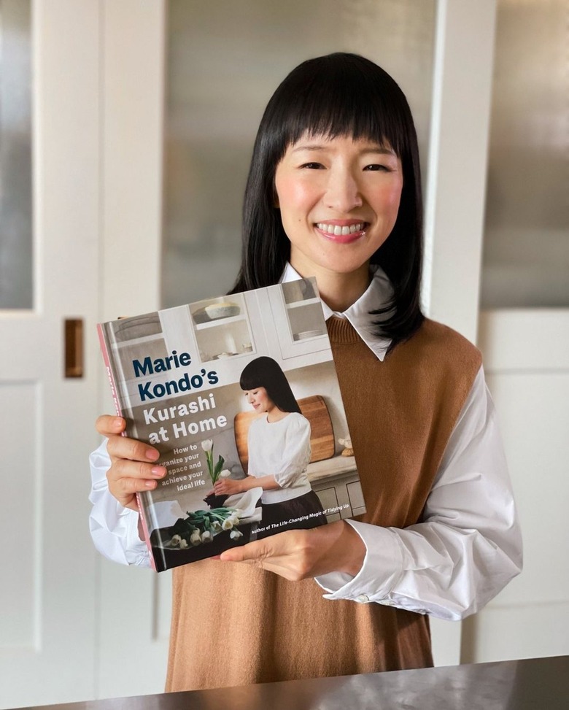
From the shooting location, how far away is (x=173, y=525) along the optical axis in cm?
76

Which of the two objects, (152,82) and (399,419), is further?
(152,82)

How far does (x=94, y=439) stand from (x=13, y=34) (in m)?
0.89

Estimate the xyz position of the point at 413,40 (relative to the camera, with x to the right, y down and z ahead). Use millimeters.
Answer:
(302, -737, 1782)

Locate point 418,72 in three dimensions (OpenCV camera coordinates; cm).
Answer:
(32, -67, 180)

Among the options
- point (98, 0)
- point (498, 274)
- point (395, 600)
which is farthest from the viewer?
point (498, 274)

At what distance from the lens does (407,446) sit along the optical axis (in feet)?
3.13

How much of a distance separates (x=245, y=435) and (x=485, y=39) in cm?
138

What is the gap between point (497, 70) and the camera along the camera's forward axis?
1.84 metres

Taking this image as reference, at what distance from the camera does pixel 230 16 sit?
1671mm

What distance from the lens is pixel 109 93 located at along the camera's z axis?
162 cm

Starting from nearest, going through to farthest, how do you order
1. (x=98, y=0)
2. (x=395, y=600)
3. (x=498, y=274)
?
(x=395, y=600) → (x=98, y=0) → (x=498, y=274)

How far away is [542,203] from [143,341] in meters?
1.48

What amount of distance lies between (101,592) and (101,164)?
3.18 feet

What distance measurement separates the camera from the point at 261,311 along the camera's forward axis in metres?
0.77

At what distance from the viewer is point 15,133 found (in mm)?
1638

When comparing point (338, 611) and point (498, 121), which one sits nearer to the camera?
point (338, 611)

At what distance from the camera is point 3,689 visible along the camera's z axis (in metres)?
1.76

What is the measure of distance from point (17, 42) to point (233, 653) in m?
1.33

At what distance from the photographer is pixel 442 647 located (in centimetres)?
194

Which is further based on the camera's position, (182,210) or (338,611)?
(182,210)

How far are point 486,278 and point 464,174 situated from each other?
0.28 meters

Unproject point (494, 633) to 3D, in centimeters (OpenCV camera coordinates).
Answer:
(56, 74, 204)
